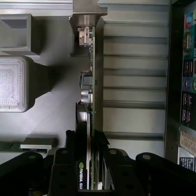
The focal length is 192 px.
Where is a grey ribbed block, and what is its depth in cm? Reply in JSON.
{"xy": [3, 84], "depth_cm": 9.4}
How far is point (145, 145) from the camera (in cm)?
23.2
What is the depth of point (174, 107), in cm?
21.4
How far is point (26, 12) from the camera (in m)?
0.237
